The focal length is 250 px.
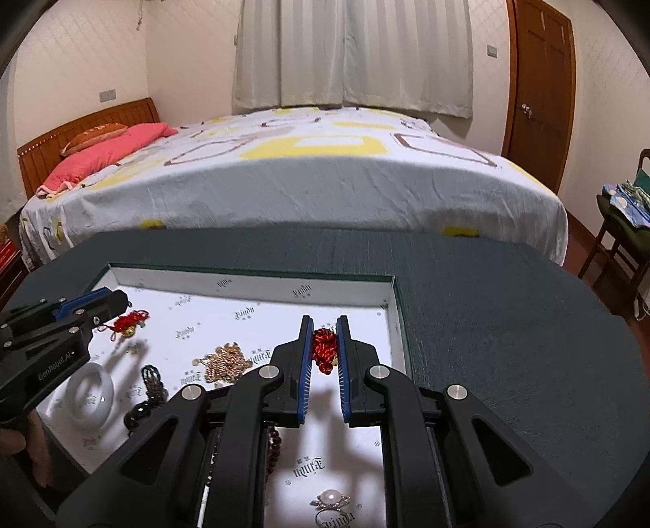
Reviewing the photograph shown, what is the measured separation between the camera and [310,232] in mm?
351

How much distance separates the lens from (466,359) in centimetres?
17.0

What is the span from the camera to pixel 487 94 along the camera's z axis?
1.205 m

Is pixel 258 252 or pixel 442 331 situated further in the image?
pixel 258 252

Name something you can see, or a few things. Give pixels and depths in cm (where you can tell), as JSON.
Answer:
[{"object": "white bangle", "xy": [91, 392]}, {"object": "dark green worktop", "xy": [487, 325], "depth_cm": 19.7}, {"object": "red knotted cord ornament", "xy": [323, 345]}]

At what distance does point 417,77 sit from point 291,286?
5.478 ft

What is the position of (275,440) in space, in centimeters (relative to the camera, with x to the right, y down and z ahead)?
(-3.0, 10.9, 12.2)

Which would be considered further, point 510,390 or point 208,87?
point 208,87

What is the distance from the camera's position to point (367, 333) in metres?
0.190

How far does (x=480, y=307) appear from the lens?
217 millimetres

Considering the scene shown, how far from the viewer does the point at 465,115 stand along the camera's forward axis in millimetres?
1314

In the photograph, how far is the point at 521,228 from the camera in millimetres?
340

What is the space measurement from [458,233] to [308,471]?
377 millimetres

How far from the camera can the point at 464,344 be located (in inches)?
7.20

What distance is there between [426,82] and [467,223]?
4.773 ft

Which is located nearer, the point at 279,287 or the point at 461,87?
the point at 279,287

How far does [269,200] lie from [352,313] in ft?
0.798

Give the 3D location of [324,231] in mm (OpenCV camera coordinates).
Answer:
(0, -43, 353)
